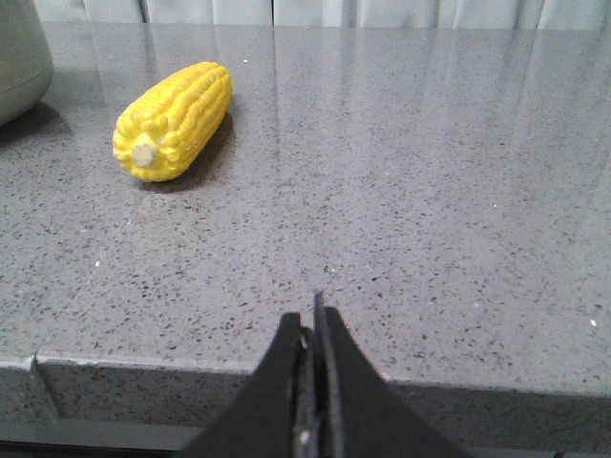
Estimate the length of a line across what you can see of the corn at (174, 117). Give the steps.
Actual size ≈ 4.9 cm
Edges: (145, 92), (205, 145)
Size in the image = √((205 - 145)² + (145 - 92)²) = 80 px
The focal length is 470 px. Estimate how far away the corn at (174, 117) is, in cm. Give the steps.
Depth = focal length × actual size / size in the image = 470 × 4.9 / 80 = 28.8 cm
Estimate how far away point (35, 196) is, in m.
0.285
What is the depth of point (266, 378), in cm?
8.3
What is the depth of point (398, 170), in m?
0.314
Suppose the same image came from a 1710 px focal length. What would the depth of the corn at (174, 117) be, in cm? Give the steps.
Depth = focal length × actual size / size in the image = 1710 × 4.9 / 80 = 104.7 cm
